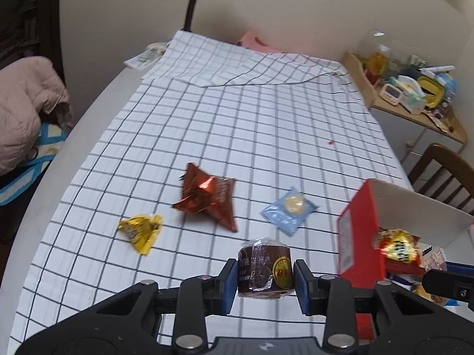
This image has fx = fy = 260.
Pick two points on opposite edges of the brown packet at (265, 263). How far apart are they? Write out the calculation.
Real span ≈ 3.5 cm
Opposite edges: (265, 237), (265, 298)
Span in pixels = 298 - 237 = 61 px
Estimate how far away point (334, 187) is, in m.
0.500
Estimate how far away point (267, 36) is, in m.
0.882
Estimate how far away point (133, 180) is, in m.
0.389
